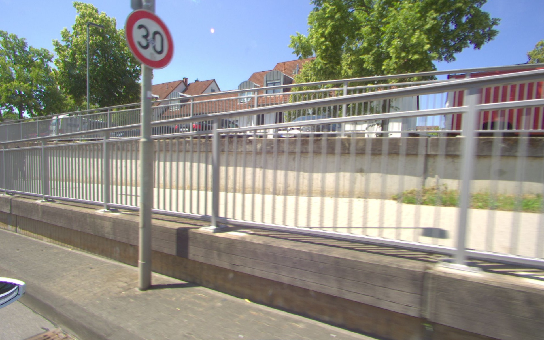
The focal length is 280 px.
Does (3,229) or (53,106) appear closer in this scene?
(3,229)

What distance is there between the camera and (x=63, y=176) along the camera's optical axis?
17.8ft

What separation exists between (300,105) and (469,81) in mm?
1295

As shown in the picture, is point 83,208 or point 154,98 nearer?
point 154,98

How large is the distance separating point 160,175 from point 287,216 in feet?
6.42

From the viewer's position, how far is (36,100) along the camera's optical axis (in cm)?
2243

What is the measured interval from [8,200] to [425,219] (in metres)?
8.84

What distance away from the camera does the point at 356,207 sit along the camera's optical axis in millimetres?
5120

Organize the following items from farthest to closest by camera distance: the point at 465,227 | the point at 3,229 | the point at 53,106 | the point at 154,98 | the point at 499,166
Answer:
1. the point at 53,106
2. the point at 3,229
3. the point at 465,227
4. the point at 154,98
5. the point at 499,166

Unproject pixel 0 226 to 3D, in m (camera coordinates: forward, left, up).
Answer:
(7.27, 7.10, -1.29)

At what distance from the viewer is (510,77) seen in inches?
71.0

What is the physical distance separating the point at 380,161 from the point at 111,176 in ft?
17.1

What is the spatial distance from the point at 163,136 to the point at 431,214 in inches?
166

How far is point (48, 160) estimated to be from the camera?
581 cm

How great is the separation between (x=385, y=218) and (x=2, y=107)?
109ft

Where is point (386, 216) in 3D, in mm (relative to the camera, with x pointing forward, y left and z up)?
(4338, -1776, -621)

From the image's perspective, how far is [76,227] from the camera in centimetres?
479

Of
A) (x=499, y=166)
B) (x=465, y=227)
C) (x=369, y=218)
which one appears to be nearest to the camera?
(x=499, y=166)

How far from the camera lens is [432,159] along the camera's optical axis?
5.67 metres

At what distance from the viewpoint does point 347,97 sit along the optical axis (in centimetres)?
235

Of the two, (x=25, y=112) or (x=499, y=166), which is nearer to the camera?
(x=499, y=166)

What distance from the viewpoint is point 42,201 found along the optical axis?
5761 millimetres

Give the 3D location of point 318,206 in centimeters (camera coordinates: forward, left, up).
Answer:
(543, -91, -59)
